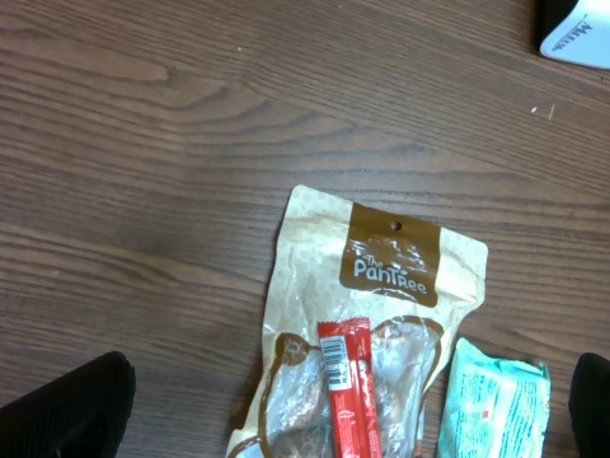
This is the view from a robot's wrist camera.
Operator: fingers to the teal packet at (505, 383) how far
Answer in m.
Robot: 0.035 meters.
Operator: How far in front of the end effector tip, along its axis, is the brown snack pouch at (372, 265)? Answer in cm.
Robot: 16.4 centimeters.
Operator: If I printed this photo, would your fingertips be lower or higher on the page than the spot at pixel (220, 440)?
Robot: Higher.
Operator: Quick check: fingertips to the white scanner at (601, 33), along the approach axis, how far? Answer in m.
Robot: 0.265 meters.
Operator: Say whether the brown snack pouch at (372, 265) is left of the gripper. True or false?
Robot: False.
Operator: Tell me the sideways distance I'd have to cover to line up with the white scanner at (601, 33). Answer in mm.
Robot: 188 millimeters to the right.
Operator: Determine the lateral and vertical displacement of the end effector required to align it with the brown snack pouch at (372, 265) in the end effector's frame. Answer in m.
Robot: 0.017 meters to the right, 0.069 meters down.
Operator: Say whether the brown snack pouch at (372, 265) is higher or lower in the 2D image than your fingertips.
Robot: Higher.
